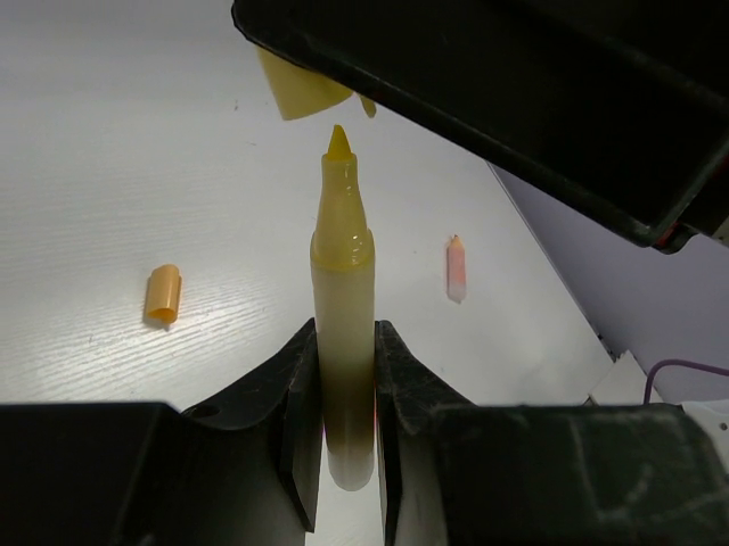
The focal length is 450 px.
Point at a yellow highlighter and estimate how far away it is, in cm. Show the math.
Position in the image: (343, 243)
Edges: (314, 307), (373, 307)
Size in the image = 373 - 314 = 59 px
Actual size ≈ 1.3 cm
Distance from the camera = focal length * actual size / size in the image = 450 * 1.3 / 59 = 9.9 cm
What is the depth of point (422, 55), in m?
0.07
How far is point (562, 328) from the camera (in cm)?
67.7
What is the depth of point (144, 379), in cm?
31.5
